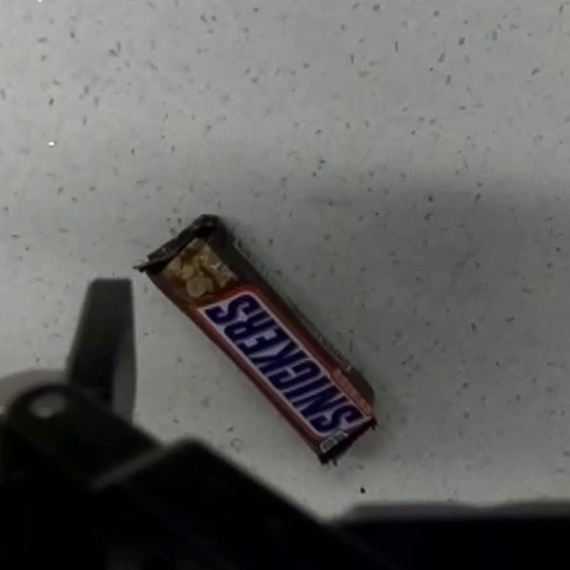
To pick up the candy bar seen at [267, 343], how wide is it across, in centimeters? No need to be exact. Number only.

3

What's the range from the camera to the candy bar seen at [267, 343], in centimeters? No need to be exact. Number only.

34

